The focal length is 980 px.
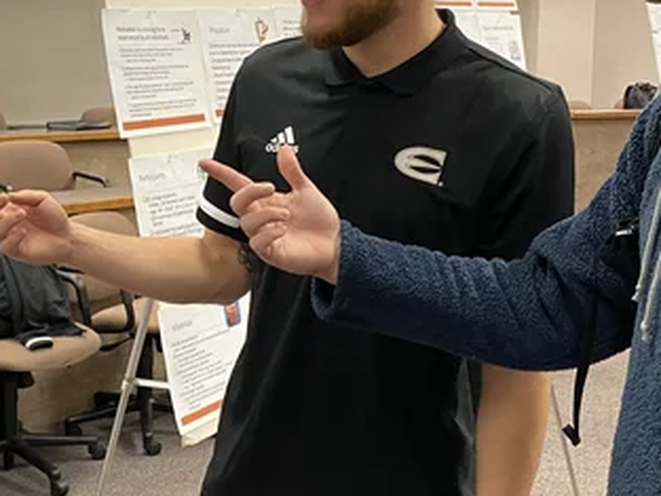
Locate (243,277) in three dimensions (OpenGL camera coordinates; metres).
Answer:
(-0.13, -0.04, -1.40)

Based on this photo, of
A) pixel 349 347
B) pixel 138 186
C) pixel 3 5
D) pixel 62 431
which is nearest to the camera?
pixel 349 347

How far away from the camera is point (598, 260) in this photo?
1.00 meters

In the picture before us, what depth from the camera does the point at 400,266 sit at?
1.00m

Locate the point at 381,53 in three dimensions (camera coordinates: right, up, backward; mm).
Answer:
(60, 243, -1243)

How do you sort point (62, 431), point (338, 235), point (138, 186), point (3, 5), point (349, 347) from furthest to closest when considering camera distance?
point (3, 5)
point (62, 431)
point (138, 186)
point (349, 347)
point (338, 235)

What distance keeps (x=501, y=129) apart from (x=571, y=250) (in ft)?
0.72

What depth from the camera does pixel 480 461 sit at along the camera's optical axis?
3.94 ft

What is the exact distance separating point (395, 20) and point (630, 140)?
337 mm

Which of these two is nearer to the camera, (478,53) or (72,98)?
(478,53)

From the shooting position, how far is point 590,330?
1.02 m

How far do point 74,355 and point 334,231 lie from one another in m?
2.31

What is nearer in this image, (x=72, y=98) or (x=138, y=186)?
(x=138, y=186)

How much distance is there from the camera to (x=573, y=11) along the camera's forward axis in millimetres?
9387

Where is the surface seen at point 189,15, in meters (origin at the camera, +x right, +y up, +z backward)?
(-0.35, 0.57, -2.37)

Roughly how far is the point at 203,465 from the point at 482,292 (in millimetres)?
2504

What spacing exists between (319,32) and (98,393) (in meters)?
2.90

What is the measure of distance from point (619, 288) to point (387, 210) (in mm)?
300

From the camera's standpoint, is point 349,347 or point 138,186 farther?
point 138,186

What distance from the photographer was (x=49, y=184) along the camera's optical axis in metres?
4.33

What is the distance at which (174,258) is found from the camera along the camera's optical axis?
135 cm

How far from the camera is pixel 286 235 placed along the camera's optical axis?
1.00 m

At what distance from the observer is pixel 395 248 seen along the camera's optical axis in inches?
39.8
